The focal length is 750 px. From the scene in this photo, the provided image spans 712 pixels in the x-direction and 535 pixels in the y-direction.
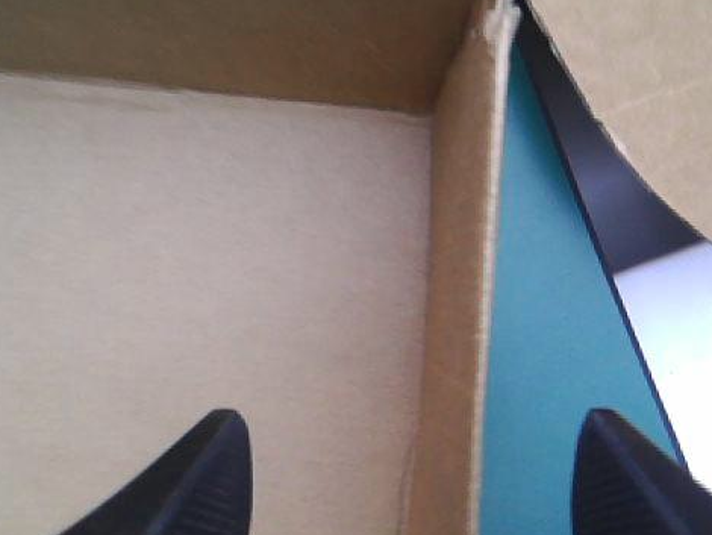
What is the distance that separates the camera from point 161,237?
0.928 ft

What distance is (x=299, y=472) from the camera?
26.9cm

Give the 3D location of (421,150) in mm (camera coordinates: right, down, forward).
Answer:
(25, -44, 280)

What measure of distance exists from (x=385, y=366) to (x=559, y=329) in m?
0.065

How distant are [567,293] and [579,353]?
0.022 meters

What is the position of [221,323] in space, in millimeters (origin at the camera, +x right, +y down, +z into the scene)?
(-49, 21, 281)

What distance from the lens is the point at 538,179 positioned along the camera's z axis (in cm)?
27.6

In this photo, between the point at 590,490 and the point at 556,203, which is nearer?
the point at 590,490

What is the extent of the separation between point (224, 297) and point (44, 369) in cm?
6.8

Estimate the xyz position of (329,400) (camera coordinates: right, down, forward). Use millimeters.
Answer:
(-10, 49, 273)

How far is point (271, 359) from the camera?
277mm

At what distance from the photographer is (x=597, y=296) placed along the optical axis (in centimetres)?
27.0

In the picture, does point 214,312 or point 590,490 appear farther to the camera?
point 214,312

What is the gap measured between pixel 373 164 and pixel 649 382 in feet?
0.421

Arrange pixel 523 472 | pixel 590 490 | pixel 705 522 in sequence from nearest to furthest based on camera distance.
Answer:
1. pixel 705 522
2. pixel 590 490
3. pixel 523 472

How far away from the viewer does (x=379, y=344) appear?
0.270 meters

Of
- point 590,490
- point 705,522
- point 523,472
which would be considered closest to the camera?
point 705,522

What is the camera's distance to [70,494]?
0.884ft

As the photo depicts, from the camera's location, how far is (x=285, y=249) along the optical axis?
0.282m

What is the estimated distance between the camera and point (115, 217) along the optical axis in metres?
0.283

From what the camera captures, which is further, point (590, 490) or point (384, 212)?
point (384, 212)

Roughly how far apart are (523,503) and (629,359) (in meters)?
0.064

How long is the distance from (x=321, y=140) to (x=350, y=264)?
0.157ft
